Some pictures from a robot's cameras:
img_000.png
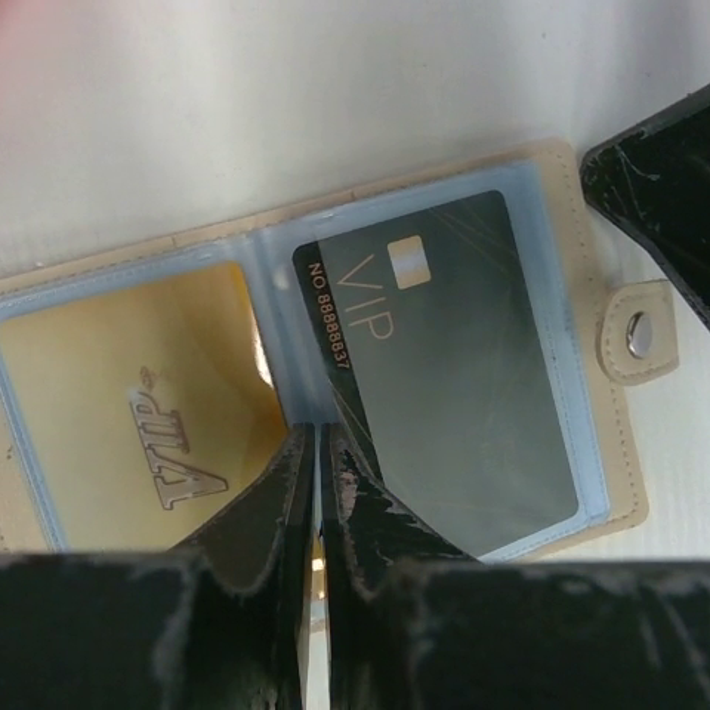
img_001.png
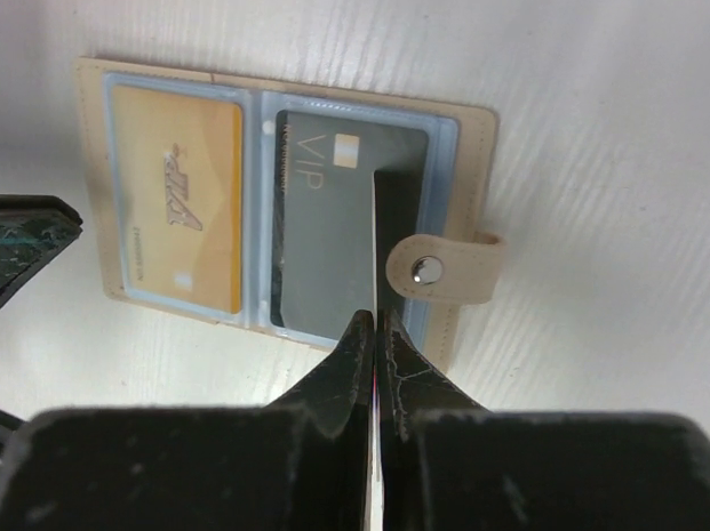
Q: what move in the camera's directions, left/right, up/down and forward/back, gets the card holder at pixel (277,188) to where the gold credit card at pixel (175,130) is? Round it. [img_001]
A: left: 0.04 m; up: 0.02 m; forward: 0.00 m
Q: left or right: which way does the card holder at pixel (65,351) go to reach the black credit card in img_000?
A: right
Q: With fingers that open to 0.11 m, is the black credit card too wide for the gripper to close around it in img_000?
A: no
